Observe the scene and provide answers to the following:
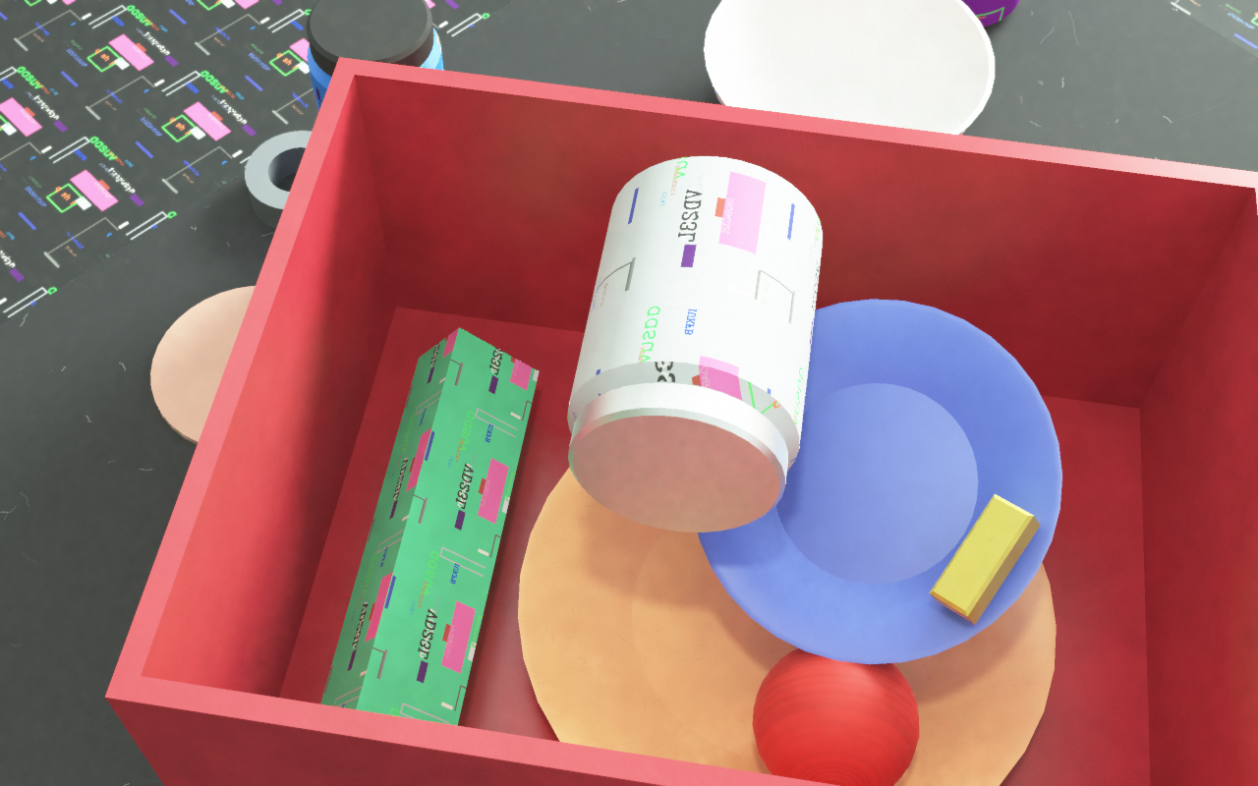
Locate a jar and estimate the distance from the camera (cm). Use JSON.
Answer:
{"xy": [697, 346], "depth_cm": 56.4}

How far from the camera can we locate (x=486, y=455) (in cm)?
71.8

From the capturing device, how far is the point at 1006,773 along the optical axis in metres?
0.657

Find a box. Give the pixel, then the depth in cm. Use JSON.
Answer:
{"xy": [434, 535], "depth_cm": 68.5}

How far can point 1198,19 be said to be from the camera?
190.7 centimetres

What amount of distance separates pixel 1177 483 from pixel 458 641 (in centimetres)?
32.6

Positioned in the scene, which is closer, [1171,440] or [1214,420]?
[1214,420]

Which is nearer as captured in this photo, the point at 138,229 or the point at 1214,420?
the point at 1214,420

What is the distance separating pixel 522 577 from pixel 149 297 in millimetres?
268

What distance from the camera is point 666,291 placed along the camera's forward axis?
0.581m

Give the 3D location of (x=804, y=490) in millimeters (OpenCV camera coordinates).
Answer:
(74, 41, 663)

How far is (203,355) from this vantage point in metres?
0.795

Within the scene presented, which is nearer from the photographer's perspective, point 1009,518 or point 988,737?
point 1009,518

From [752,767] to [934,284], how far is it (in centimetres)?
23.7

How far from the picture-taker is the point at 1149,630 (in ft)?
2.340

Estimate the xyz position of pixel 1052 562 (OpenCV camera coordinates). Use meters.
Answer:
(0.199, 0.080, 0.737)

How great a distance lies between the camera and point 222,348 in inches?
31.38

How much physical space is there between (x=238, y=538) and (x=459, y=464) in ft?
0.423

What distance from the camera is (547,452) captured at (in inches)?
30.19
